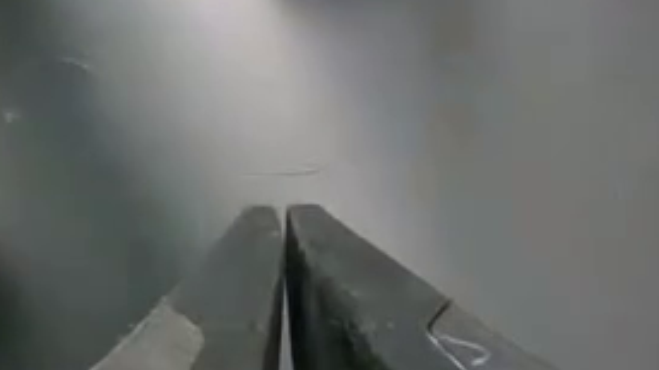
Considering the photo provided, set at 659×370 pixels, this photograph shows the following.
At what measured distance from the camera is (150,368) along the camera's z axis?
6.2 centimetres

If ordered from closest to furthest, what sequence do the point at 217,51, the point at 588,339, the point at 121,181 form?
the point at 588,339 → the point at 121,181 → the point at 217,51

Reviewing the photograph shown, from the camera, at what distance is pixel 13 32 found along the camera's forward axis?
0.36m

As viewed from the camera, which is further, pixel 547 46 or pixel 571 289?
pixel 547 46

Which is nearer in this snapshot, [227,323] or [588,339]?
[227,323]

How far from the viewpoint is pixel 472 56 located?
304 millimetres

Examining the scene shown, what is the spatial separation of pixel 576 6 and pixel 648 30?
0.03 m

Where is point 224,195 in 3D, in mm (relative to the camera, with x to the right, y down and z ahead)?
(-39, 4, 285)

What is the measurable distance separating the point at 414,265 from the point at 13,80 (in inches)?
7.90

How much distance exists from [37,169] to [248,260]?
24.6cm

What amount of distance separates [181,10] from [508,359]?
11.97 inches

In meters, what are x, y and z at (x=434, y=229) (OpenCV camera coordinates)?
(0.033, 0.014, 0.265)

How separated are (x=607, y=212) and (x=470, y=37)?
8.8 cm

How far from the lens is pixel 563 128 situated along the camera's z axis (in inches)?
11.02

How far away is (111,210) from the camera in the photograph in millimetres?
288

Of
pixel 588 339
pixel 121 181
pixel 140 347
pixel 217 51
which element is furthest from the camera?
pixel 217 51

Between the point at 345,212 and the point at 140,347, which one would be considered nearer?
the point at 140,347

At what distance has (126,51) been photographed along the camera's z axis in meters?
0.34

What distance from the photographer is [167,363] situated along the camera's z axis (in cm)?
6.3

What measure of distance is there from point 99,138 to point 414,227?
0.13 meters

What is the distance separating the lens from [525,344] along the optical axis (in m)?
0.24

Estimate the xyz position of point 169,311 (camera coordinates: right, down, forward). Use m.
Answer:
(-0.015, 0.012, 0.072)

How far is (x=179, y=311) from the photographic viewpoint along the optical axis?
0.238 ft
